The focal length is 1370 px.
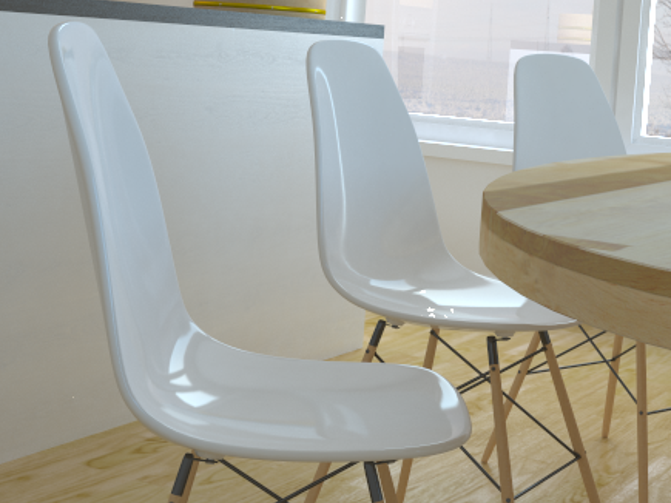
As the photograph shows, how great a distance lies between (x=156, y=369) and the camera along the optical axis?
5.53 feet

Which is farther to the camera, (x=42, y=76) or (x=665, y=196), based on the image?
(x=42, y=76)

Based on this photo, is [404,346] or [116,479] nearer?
[116,479]

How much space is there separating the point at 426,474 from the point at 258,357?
118 cm

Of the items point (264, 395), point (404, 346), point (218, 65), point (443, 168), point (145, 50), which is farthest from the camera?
point (443, 168)

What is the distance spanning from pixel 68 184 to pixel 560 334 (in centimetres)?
206

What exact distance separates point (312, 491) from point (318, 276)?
4.90 feet

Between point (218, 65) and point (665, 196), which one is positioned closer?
point (665, 196)

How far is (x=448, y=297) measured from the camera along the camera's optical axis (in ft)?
8.09

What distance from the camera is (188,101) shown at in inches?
126

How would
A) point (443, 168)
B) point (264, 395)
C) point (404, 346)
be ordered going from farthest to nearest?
point (443, 168), point (404, 346), point (264, 395)

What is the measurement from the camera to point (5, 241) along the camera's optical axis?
2.76 m

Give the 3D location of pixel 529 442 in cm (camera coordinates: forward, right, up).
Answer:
(321, 45, -44)

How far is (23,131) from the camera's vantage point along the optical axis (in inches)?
108

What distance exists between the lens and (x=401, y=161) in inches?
100

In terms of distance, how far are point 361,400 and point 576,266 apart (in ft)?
1.77

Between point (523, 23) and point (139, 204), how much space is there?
11.1 ft

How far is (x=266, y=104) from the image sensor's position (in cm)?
347

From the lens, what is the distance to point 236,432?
157 cm

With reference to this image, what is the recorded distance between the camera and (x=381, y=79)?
2.53m

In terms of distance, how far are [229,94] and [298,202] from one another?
0.45 m

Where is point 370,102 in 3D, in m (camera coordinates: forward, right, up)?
(2.50, 0.07, 0.27)

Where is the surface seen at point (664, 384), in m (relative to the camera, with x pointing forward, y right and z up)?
(3.84, 0.92, -0.37)
